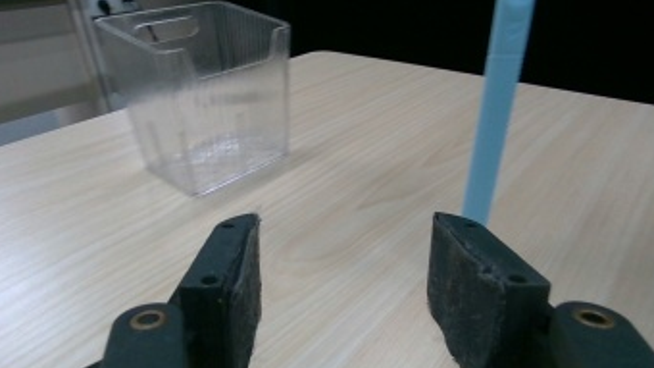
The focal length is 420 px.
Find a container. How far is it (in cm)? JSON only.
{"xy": [229, 101], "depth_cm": 29.4}
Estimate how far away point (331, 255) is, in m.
0.253
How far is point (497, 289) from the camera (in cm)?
7.1
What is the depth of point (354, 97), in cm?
49.2
